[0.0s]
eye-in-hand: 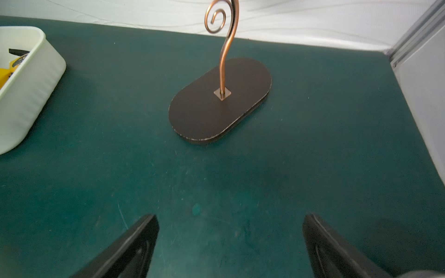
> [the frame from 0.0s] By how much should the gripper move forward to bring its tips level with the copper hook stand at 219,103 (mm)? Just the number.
235
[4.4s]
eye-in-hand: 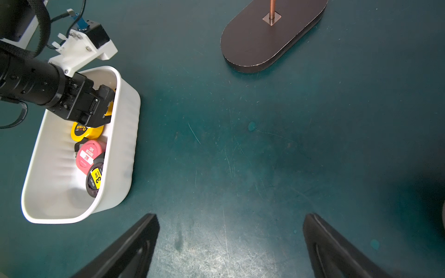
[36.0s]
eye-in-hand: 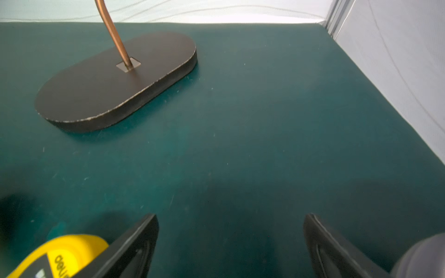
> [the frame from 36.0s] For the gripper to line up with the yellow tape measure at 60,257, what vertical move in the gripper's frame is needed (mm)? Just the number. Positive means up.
-22
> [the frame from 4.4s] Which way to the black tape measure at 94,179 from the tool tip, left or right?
left
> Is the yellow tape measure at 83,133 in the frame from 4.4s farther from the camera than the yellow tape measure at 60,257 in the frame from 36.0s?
yes
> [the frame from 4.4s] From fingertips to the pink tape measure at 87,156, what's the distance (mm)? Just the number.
334
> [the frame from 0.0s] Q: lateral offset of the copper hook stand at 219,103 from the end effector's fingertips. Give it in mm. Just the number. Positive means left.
+15
